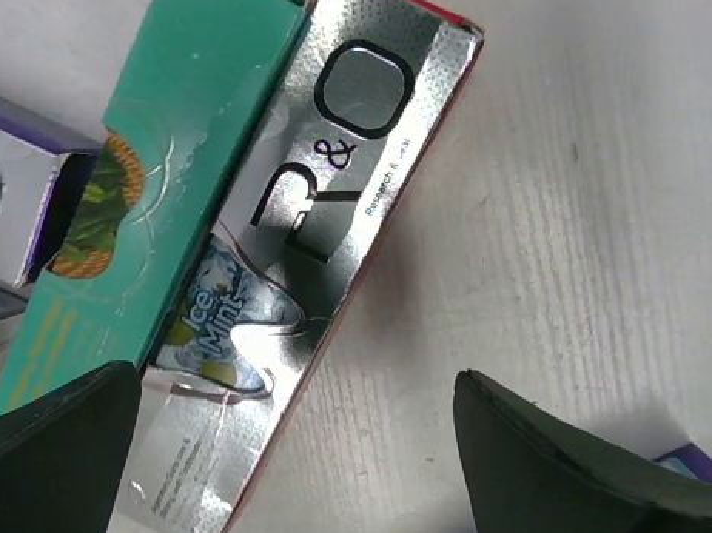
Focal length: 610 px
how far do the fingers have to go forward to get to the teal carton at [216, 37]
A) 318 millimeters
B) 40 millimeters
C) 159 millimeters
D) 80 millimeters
D
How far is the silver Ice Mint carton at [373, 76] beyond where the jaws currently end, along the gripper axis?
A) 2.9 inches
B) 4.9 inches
A
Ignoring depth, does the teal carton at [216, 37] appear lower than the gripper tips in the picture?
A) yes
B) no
B
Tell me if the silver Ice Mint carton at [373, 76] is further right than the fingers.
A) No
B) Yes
B
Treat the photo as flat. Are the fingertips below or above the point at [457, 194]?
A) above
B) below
B
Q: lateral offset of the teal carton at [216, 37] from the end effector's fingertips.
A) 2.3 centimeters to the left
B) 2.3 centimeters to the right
A
